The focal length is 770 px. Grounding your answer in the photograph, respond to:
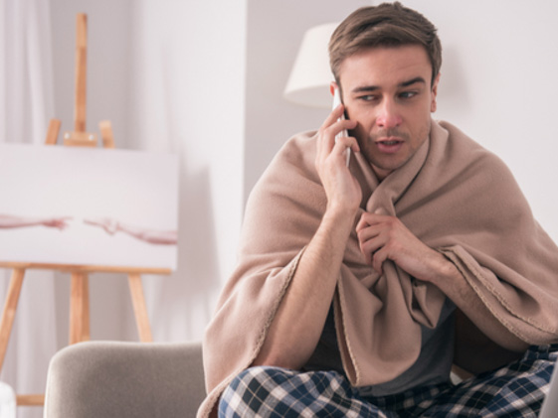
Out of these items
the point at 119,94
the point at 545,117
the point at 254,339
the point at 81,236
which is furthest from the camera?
the point at 119,94

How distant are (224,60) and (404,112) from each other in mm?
1760

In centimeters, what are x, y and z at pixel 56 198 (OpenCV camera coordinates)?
(-82, -4, 285)

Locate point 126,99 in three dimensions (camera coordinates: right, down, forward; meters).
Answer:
(-0.78, -0.56, 3.96)

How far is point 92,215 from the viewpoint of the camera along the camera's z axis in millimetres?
2878

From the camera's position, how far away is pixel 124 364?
169cm

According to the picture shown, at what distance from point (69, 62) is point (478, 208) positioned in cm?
279

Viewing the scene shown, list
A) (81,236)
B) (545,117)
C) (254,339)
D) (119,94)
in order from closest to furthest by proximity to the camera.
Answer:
(254,339), (545,117), (81,236), (119,94)

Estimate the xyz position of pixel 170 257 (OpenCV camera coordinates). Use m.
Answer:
(-0.42, 0.19, 2.97)

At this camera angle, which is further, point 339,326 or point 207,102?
point 207,102

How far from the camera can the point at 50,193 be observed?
2.85 meters

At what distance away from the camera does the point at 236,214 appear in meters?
2.97

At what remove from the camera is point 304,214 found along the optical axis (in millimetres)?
1475

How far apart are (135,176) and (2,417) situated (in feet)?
3.80

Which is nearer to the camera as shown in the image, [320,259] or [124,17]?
[320,259]

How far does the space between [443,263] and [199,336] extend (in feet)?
6.83

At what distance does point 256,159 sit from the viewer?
2.91 meters

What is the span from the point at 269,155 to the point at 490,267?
63.9 inches

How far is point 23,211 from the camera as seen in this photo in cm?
282

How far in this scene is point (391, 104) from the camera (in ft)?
4.68

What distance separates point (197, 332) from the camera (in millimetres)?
3305

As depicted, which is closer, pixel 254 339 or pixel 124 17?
pixel 254 339

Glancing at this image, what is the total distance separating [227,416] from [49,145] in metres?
1.97
